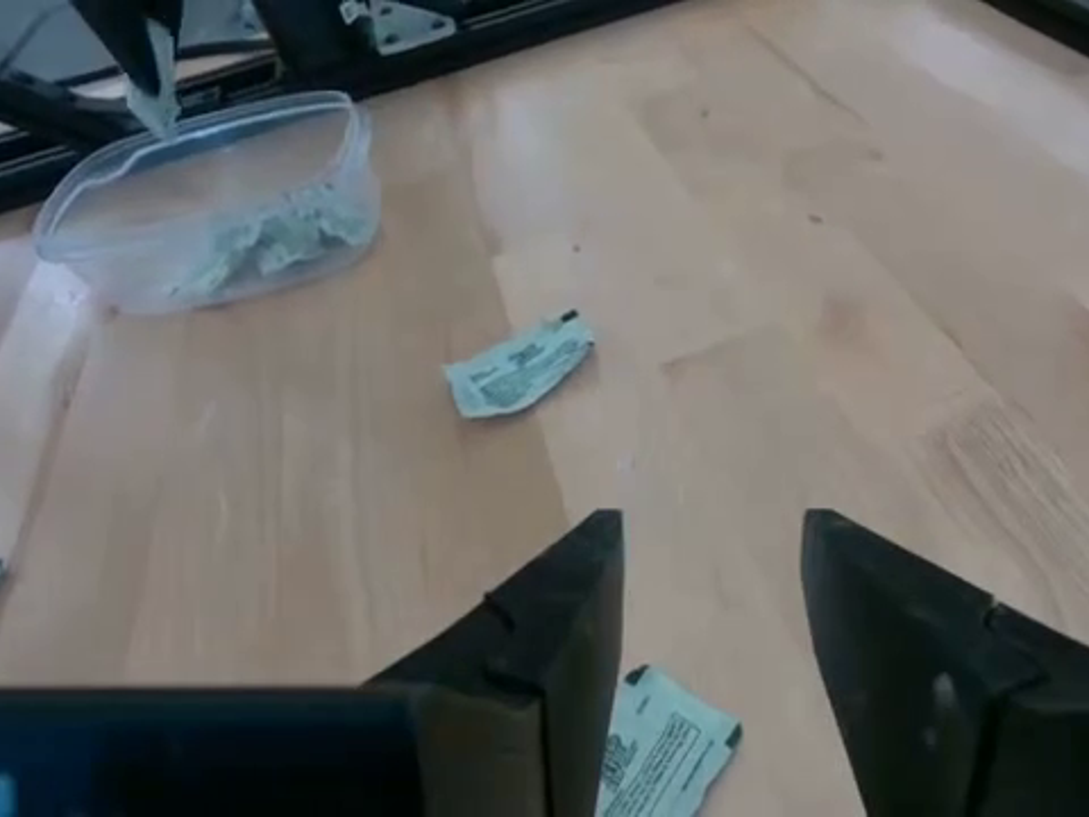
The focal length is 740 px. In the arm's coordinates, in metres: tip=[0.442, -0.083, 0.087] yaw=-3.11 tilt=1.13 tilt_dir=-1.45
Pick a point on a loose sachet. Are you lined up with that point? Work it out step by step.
Loose sachet: pixel (663, 745)
Spot straight below the gripper: (756, 757)
Gap right in the picture ≈ -0.022 m
Gap up in the picture ≈ 0.004 m
Picture right, in the arm's axes = (cos(yaw), sin(yaw)) = (cos(-3.11), sin(-3.11)) = (-1.000, -0.032)
Picture up, in the arm's axes = (-sin(yaw), cos(yaw)) = (0.032, -1.000)
Move = gap right × picture right + gap up × picture up = -0.022 × (-1.000, -0.032) + 0.004 × (0.032, -1.000) = (0.022, -0.003) m
New position = tip + move = (0.442, -0.083) + (0.022, -0.003) = (0.464, -0.086) m
Length of the move = √(0.022² + (-0.003)²) = 0.022 m
Lined up (within 0.02 m)? 0.022 ≥ 0.02, so no
